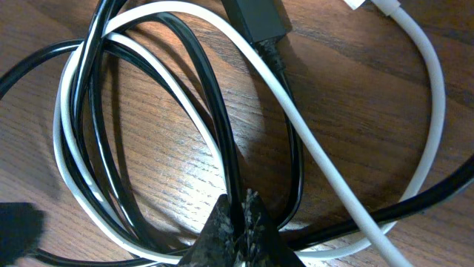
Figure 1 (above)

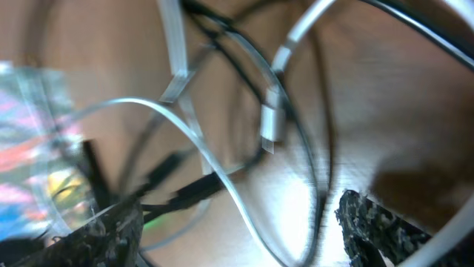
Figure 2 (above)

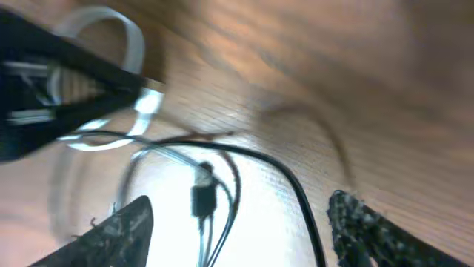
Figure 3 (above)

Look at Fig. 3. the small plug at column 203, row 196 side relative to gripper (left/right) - left
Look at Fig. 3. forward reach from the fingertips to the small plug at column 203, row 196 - 6.8cm
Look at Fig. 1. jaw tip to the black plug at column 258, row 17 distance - 7.5cm
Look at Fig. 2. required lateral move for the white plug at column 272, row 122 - right
